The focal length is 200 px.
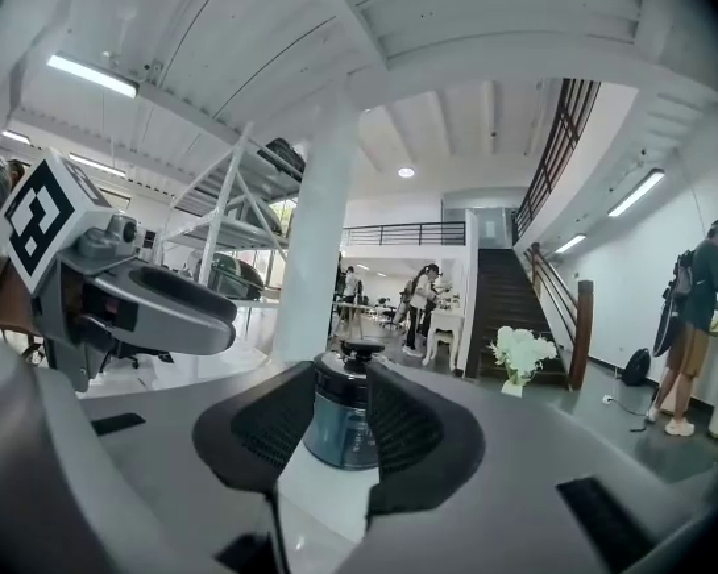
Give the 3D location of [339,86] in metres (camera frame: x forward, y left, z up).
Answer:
(1.115, 0.117, 1.578)

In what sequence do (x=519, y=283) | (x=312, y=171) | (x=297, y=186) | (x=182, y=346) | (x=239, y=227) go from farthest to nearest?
1. (x=519, y=283)
2. (x=297, y=186)
3. (x=312, y=171)
4. (x=239, y=227)
5. (x=182, y=346)

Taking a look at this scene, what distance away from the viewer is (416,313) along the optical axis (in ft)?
10.812

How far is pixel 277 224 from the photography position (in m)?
1.278

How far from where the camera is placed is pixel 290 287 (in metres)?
1.100

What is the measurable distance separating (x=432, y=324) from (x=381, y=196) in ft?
20.453

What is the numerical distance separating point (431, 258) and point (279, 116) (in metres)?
6.011

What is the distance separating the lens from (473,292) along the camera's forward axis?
94.45 inches

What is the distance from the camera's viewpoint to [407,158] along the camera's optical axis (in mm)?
6386

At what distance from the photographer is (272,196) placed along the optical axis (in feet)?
4.924

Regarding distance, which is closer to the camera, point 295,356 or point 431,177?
point 295,356

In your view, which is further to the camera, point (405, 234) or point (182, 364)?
point (405, 234)

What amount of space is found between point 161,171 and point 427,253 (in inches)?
289.75

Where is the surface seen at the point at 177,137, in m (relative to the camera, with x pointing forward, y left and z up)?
(1.655, 2.541, 2.064)

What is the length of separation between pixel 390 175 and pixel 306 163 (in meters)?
7.139

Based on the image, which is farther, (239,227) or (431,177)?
(431,177)

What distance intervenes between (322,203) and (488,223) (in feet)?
24.139

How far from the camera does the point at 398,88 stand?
104.9 centimetres

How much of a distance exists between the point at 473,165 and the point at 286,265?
769.1 centimetres

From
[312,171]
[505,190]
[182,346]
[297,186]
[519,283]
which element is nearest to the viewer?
[182,346]

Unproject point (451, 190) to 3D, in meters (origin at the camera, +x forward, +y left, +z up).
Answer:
(6.317, -3.344, 3.344)

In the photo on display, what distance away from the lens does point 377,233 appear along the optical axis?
740.4cm

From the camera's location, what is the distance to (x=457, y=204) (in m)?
6.668
